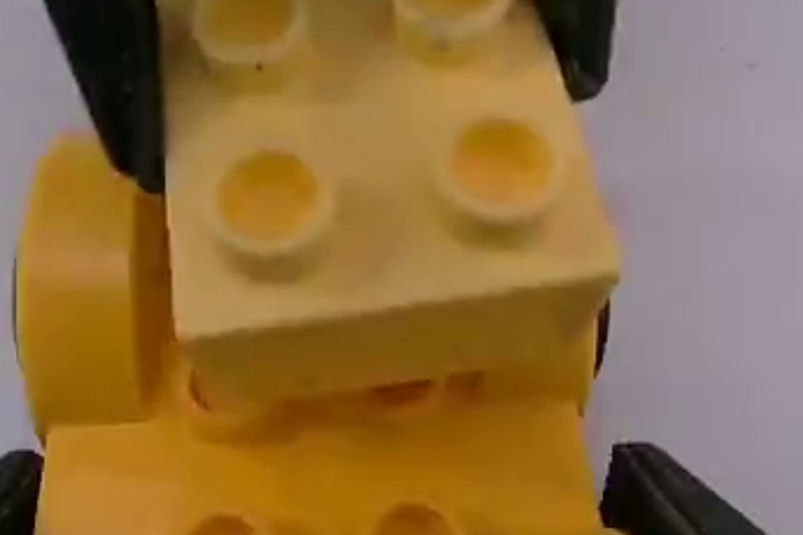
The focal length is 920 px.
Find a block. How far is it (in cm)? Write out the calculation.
Position in the image: (380, 145)
Endpoints: (168, 180), (578, 123)
Apparent size = sqrt((578 - 168)^2 + (180 - 123)^2) = 414 px
Physical size: about 3.2 cm
Depth = focal length * physical size / apparent size = 920 * 3.2 / 414 = 7.1 cm
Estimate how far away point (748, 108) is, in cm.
13.4
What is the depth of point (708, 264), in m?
0.12
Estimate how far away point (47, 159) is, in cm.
9.2
